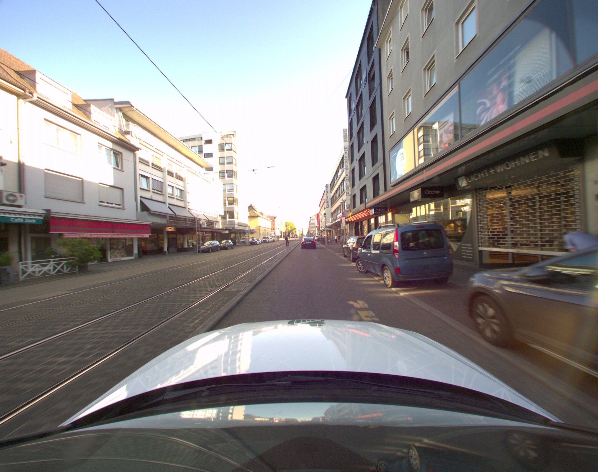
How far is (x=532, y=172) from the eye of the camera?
6511 millimetres

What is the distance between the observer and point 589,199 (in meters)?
5.10

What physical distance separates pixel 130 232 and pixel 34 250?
5.79m

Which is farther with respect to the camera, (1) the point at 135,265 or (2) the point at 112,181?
(2) the point at 112,181

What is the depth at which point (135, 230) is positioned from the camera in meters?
19.6

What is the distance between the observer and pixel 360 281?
24.3 feet

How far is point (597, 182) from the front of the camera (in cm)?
494

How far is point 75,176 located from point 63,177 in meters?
0.72

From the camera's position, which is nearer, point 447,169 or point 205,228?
point 447,169

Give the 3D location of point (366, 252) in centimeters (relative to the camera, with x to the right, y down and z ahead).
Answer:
(230, 65, 818)

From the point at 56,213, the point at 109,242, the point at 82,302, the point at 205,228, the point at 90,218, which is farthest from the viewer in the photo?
the point at 205,228

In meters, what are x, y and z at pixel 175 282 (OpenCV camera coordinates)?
(-4.45, 1.64, 7.82)

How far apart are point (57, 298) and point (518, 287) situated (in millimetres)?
10030

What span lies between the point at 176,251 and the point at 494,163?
115 feet

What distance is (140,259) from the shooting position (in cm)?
2052

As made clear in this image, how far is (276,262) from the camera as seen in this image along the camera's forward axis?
12586 millimetres

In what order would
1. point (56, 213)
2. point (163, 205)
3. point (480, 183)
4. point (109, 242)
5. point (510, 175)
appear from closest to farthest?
point (510, 175), point (480, 183), point (56, 213), point (109, 242), point (163, 205)

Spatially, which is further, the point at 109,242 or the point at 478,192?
the point at 109,242

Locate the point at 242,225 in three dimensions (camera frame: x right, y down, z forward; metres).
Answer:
(-15.54, -2.44, 57.16)

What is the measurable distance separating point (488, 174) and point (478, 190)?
2132 millimetres

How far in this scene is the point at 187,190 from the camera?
105 feet

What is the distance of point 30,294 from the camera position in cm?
738

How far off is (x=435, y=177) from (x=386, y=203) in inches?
334
